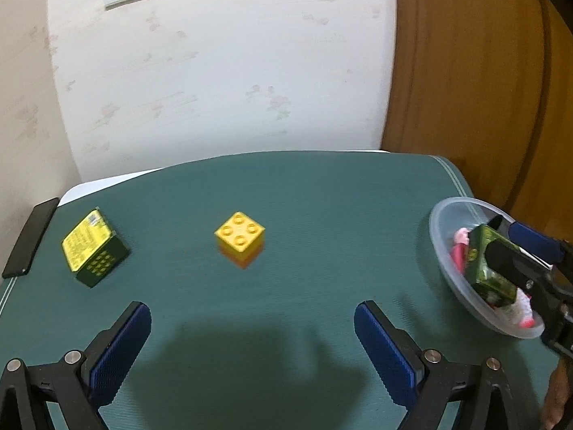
If you read the photo like a line of English text, does the green box seen at column 94, row 248 come after or before the middle?
[A] after [B] before
B
If the camera rolled a full turn around its lens axis, which side of the image would the bowl seen at column 454, row 213 be on, right or left?
[A] left [B] right
B
Which side of the frame, left or right, holds the bowl seen at column 454, row 213?
[A] right [B] left
A
